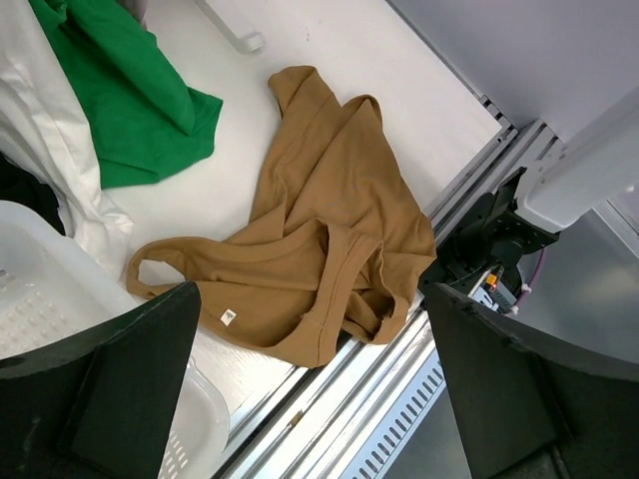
For this photo, is the spot at (442, 334) or the spot at (144, 151) closer to the camera? Answer in JSON.
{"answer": "spot at (442, 334)"}

Which is nearer to the camera, would you say: the spot at (81, 278) or the spot at (572, 239)? Answer in JSON.
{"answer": "spot at (81, 278)"}

Looking at this photo, what's the depth of the spot at (250, 354), in mm? Answer in JSON.
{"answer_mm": 417}

The spot at (572, 239) from the spot at (158, 135), distance, in mm? Answer in JSON.
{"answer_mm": 629}

Taking depth into account, what's the distance between the spot at (442, 334) and the spot at (250, 354), in mm? Answer in JSON.
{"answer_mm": 319}

Is the gap between the camera and the spot at (158, 135) smaller than 210 mm? Answer in JSON.
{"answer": false}

Give an estimate of the distance between the spot at (81, 278) and the spot at (402, 367). Use mm. Answer in JSON.
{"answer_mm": 352}

